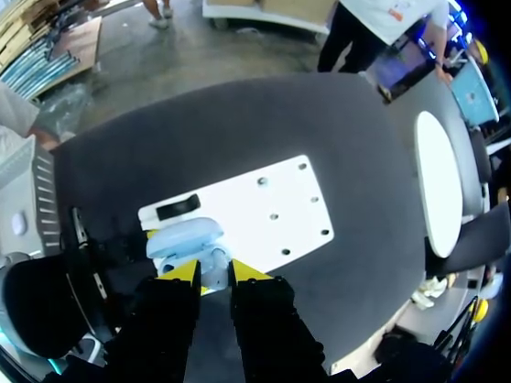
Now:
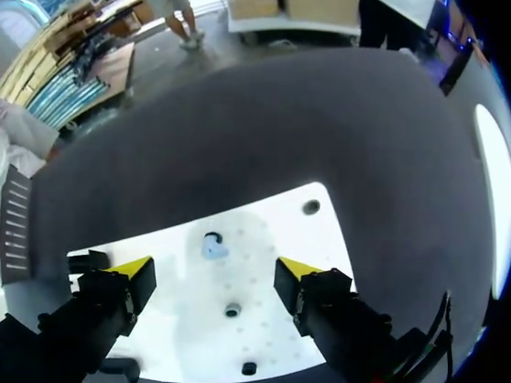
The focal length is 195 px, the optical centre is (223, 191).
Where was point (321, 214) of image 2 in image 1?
[307, 170]
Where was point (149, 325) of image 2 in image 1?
[226, 241]
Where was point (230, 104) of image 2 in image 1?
[256, 108]
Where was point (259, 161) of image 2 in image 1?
[276, 143]
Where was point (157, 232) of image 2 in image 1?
[227, 180]
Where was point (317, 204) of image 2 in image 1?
[306, 165]
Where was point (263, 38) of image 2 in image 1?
[232, 24]
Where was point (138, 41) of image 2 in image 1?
[106, 15]
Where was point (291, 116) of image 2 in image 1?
[289, 120]
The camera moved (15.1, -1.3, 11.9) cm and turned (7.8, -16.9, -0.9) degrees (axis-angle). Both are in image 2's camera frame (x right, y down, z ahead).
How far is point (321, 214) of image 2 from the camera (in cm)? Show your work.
Match in image 1: (307, 170)
Lens distortion: too large to triangulate
Depth ≈ 13.9 cm
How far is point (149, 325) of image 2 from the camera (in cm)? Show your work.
Match in image 1: (226, 241)
Lens distortion: too large to triangulate
Depth ≈ 13.9 cm
